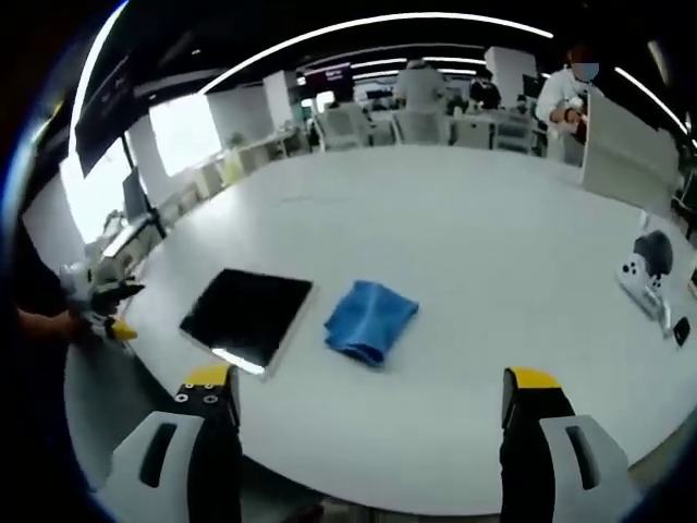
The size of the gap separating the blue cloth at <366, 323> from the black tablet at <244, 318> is 2.0 inches.
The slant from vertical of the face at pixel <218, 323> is 89°.
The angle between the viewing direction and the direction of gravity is 51°.
